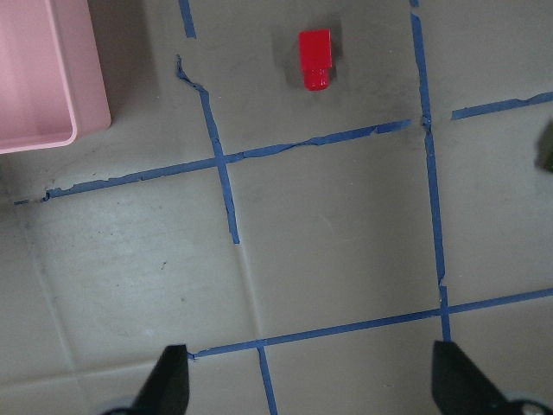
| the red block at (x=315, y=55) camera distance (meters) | 0.406 |
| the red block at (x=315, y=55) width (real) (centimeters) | 3.1 |
